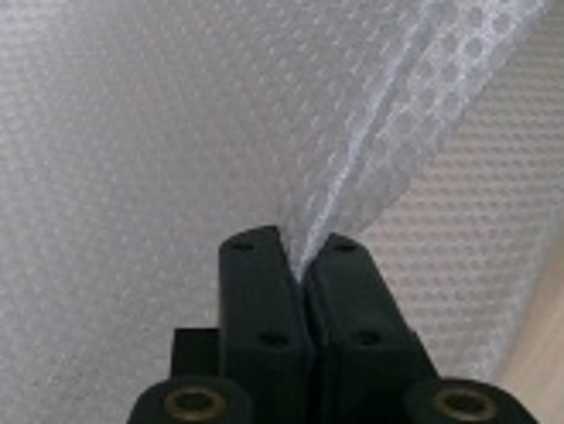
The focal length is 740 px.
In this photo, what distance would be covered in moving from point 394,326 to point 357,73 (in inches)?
2.39

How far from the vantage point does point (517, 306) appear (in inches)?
7.35

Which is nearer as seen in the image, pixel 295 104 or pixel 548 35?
pixel 295 104

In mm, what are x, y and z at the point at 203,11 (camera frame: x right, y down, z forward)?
(-19, -47, 180)

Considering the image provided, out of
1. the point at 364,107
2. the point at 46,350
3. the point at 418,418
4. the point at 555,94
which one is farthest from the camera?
the point at 555,94

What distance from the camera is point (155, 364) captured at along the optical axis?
0.147m

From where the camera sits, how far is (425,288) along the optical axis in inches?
7.09

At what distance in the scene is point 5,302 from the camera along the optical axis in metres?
0.163

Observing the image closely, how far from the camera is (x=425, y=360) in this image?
8.3 cm

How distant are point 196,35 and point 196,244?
0.054 metres

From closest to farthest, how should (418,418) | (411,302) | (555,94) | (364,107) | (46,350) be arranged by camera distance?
(418,418)
(364,107)
(46,350)
(411,302)
(555,94)

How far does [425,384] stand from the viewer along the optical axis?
3.08 inches

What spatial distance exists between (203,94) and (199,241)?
0.118 ft

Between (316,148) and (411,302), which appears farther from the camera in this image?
(411,302)

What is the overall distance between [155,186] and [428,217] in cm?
6.9

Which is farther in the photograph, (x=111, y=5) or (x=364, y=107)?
(x=111, y=5)

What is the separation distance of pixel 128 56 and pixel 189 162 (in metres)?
0.040

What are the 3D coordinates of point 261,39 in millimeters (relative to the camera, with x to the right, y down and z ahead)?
(-5, -37, 166)

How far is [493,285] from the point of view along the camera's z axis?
0.186 metres

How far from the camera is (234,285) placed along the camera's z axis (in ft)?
0.319

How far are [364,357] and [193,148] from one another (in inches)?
3.65

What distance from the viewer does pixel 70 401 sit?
15.0 centimetres

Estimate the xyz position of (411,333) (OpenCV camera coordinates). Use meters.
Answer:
(0.015, 0.014, 0.085)
